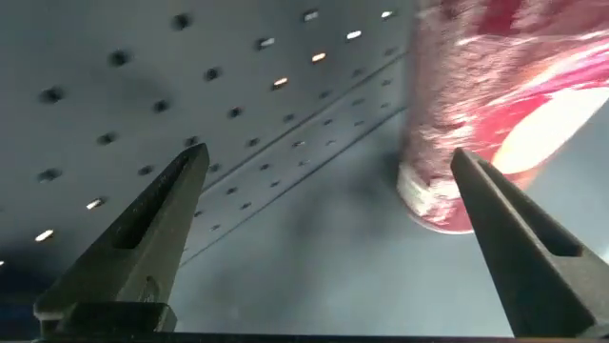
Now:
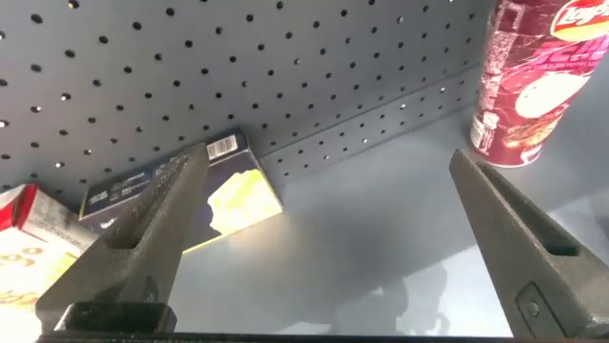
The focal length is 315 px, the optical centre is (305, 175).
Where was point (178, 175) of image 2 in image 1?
on the gripper
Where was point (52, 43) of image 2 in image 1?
out of view
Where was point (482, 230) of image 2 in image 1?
on the gripper
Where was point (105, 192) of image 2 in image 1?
out of view
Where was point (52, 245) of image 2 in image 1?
out of view
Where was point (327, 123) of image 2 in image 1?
hidden
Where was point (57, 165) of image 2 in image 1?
out of view
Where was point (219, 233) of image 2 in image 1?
out of view
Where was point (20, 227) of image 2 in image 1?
out of view
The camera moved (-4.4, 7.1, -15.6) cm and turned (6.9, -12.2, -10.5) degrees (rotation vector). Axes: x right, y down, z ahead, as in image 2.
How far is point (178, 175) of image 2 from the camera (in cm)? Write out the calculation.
In image 1: it moves with the camera, so can't triangulate
Depth by eye ~ 10.1 cm
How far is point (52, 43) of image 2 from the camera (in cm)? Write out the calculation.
In image 1: out of view, so can't triangulate
Depth by eye ~ 20.2 cm
